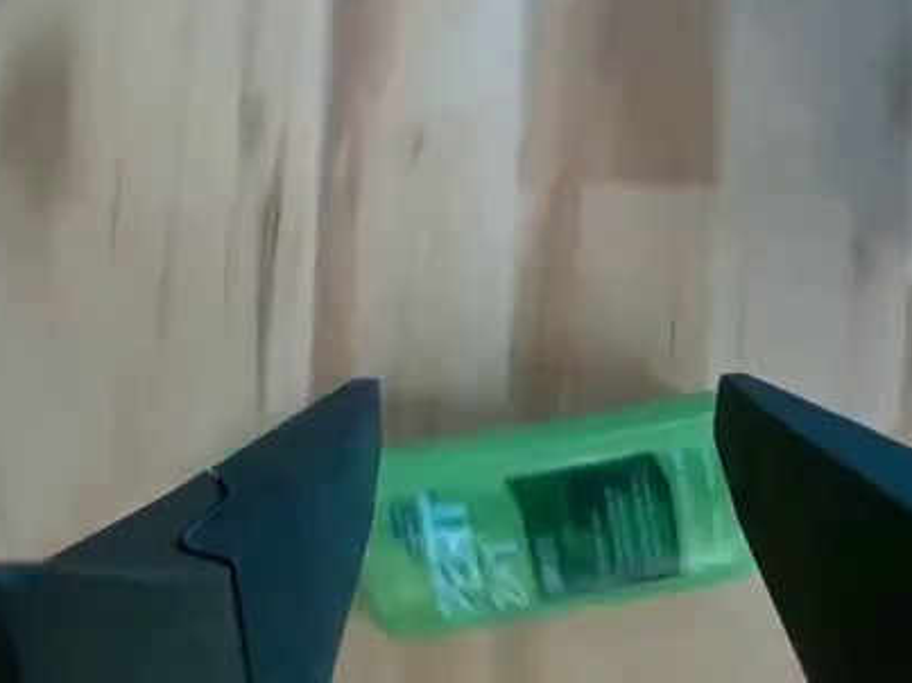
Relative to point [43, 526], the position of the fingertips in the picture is higher.
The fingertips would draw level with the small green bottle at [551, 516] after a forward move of 0.5 inches.
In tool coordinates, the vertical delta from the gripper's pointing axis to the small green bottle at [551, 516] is 1.2 inches down.
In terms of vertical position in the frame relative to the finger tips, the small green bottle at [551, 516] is further down.
